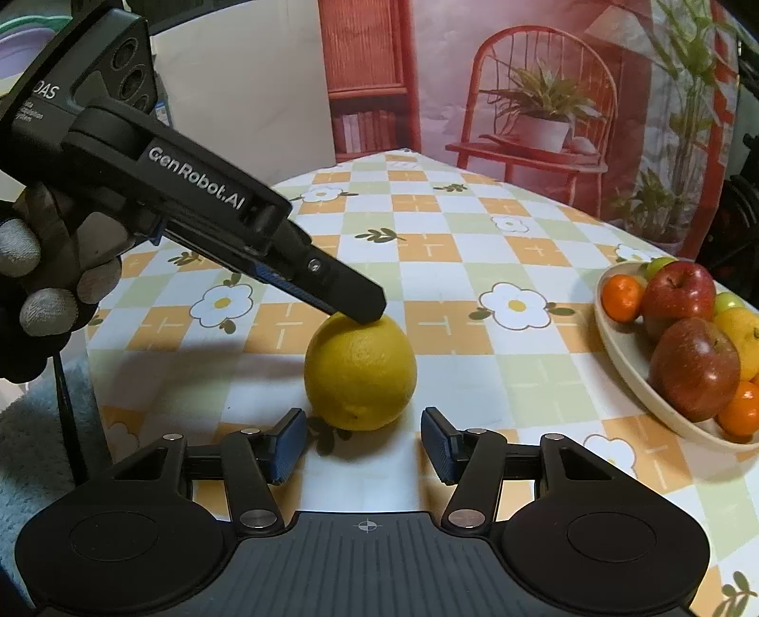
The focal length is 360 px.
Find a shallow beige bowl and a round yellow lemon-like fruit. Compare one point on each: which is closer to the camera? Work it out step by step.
Shallow beige bowl: at (628, 345), depth ~ 20.1 cm
Round yellow lemon-like fruit: at (359, 371), depth ~ 13.0 cm
Compare the depths: 13.0 < 20.1
Closer: round yellow lemon-like fruit
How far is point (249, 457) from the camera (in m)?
0.080
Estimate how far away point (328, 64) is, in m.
0.645
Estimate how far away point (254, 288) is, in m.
0.284
